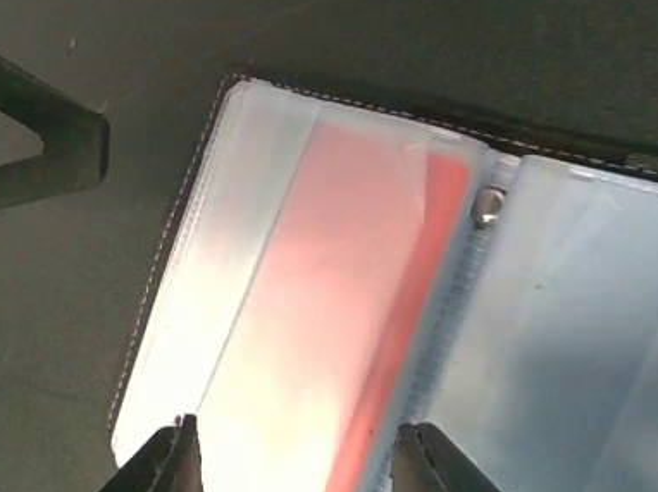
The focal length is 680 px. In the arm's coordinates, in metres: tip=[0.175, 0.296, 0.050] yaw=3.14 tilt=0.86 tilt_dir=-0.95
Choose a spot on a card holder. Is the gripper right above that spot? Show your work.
Card holder: pixel (331, 301)
Spot straight below the gripper: (398, 440)
Error right in the picture ≈ -0.013 m
Error up in the picture ≈ 0.026 m
Picture right, in the arm's axes = (cos(yaw), sin(yaw)) = (cos(3.14), sin(3.14)) = (-1.000, 0.002)
Picture up, in the arm's axes = (-sin(yaw), cos(yaw)) = (-0.002, -1.000)
Move = error right · picture right + error up · picture up = -0.013 · (-1.000, 0.002) + 0.026 · (-0.002, -1.000) = (0.013, -0.026) m
New position = tip + move = (0.175, 0.296) + (0.013, -0.026) = (0.188, 0.270) m
Length of the move = √(0.013² + (-0.026)²) = 0.029 m
Lined up (within 0.02 m)? 0.029 ≥ 0.02, so no
